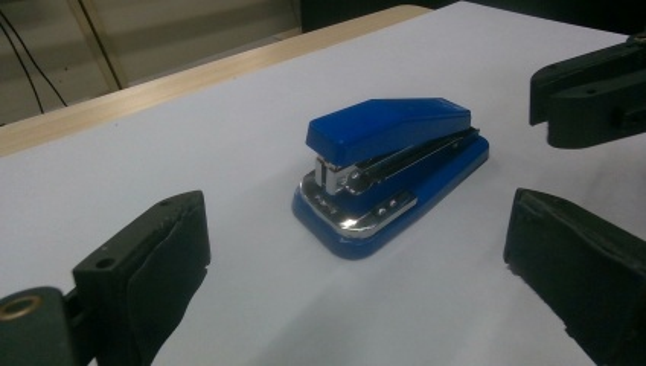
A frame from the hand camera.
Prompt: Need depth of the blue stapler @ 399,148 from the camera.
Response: 0.167 m.

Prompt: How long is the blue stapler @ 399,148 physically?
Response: 0.114 m.

